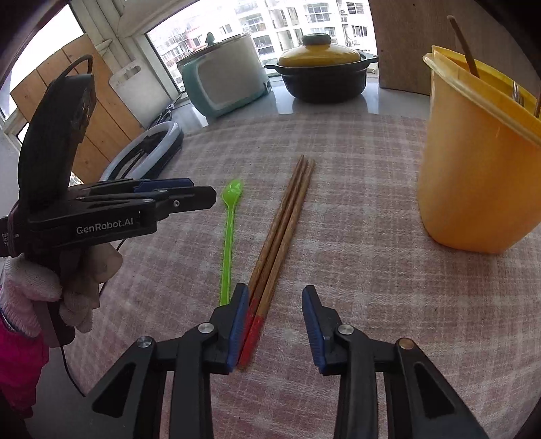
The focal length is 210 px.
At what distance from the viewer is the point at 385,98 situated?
10.69 inches

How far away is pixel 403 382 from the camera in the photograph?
0.05 meters

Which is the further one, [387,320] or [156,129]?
[156,129]

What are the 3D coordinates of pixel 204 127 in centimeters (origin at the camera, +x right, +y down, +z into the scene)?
(-13.5, -21.4, 35.8)

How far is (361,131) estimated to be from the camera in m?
0.23

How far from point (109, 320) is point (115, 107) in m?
0.54

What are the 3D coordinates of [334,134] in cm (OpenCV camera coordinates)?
(8.2, -13.3, 24.3)

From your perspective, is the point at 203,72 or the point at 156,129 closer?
the point at 203,72

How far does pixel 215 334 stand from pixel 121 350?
0.700ft

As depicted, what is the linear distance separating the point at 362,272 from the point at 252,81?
395 mm

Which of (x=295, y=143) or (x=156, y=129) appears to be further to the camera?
(x=156, y=129)

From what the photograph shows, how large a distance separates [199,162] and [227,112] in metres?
0.15

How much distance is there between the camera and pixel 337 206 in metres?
0.19

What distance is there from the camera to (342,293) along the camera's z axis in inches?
5.93

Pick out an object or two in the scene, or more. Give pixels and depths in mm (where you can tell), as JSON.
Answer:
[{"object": "yellow utensil holder", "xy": [473, 169]}, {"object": "green plastic spoon", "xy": [231, 195], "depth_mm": 224}]

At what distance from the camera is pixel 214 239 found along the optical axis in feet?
0.69

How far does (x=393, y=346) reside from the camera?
0.07m

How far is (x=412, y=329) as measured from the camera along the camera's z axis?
119mm
